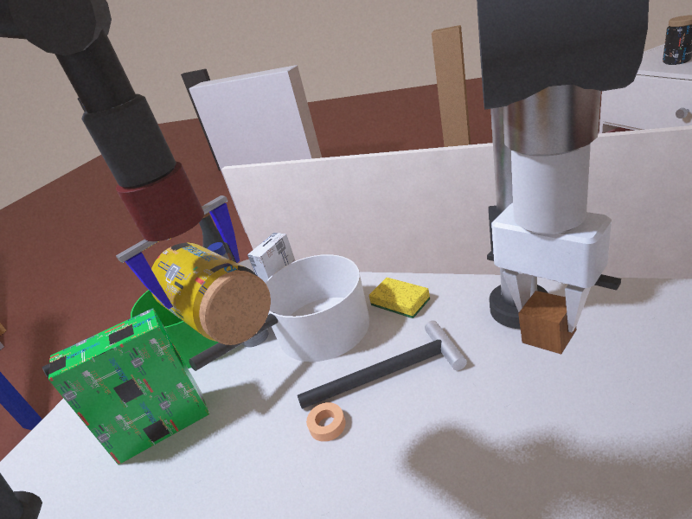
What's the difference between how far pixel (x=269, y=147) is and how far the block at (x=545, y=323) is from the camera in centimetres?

208.4 centimetres

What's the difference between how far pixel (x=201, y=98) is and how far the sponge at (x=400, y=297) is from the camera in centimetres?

151.5 centimetres

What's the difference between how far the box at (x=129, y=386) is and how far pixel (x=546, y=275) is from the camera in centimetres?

35.7 centimetres

